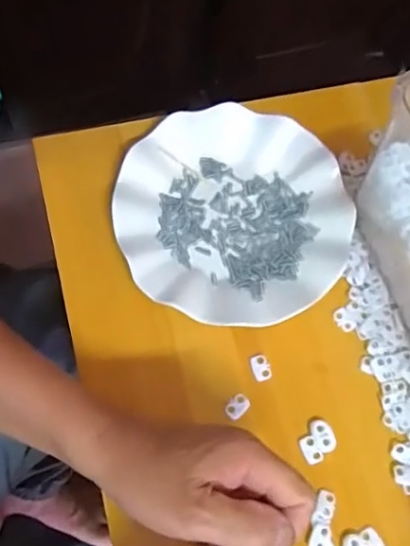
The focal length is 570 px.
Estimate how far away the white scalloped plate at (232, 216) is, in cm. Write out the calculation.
Endpoints: (110, 214), (355, 214)
Real span ≈ 19.5 cm
Span in the image = 355 - 110 = 245 px
Distance from the camera = focal length × real span / span in the image = 570 × 19.5 / 245 = 45.4 cm
